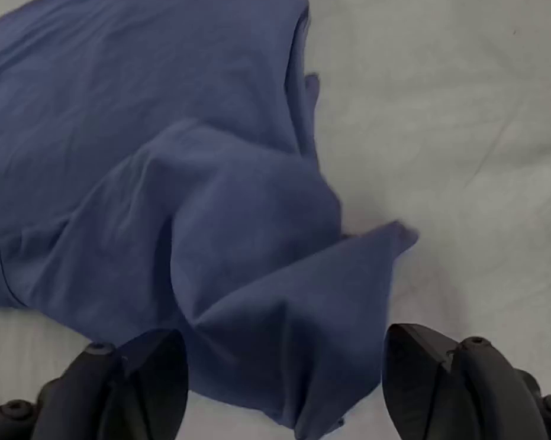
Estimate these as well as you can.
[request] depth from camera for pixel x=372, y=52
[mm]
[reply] About 220 mm.
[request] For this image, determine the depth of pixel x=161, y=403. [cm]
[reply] I'd say 9.5 cm.
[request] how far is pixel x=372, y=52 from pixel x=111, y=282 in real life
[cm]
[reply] I'd say 22.9 cm.
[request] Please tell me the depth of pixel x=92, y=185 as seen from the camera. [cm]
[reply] The depth is 18.5 cm.
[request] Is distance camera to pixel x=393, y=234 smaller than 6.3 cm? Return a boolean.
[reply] False
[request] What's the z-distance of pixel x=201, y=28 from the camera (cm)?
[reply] The camera is 23.9 cm from pixel x=201, y=28.
